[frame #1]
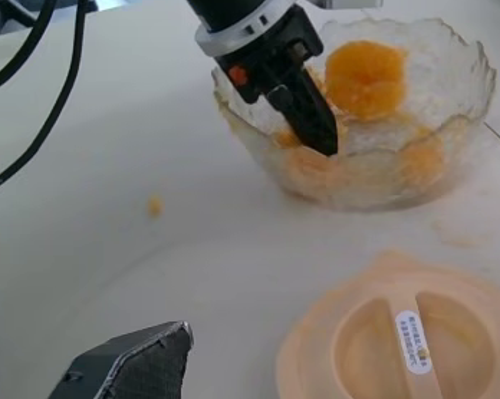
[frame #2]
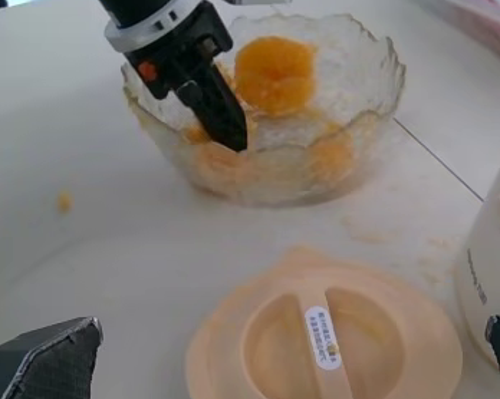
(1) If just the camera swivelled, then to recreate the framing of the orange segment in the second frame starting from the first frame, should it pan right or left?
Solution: right
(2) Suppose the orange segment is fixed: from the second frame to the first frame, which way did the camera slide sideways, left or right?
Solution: left
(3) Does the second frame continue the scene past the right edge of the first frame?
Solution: yes
